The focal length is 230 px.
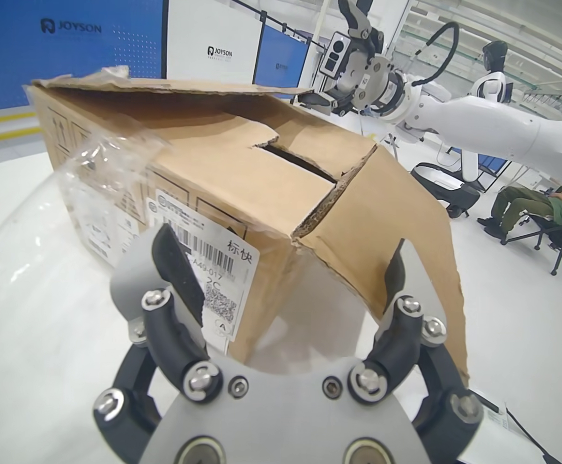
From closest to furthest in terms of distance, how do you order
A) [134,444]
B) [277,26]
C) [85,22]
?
1. [134,444]
2. [85,22]
3. [277,26]

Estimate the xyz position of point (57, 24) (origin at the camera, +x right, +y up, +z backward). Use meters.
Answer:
(-1.451, 1.338, -1.270)

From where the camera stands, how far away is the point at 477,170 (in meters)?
2.108

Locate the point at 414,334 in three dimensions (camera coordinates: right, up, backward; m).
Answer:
(0.040, -0.031, -0.065)

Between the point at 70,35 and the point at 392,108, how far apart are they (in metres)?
2.208

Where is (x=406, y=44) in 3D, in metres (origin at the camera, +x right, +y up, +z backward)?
(3.734, 5.601, -6.164)

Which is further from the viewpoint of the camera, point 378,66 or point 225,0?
point 225,0

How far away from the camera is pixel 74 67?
4.874 feet

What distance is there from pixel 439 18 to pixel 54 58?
863.6cm

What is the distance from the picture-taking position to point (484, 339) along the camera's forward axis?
1.148 meters

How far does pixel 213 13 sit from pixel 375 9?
509.2cm

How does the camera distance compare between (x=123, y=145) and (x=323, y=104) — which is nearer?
(x=123, y=145)

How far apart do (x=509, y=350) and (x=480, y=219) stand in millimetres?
1823

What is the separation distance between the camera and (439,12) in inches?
211.36

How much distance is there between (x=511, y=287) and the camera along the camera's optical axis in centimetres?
157.3

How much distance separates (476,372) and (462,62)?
8510 millimetres

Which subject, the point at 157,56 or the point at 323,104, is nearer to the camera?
the point at 323,104

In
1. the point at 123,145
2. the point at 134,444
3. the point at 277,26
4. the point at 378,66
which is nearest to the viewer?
the point at 134,444

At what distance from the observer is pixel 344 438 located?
0.048m

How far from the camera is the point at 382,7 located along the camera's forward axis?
4.737 metres

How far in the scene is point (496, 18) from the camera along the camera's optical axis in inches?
192.24

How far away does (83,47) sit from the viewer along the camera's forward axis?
4.797ft

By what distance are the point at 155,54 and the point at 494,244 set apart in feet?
11.970
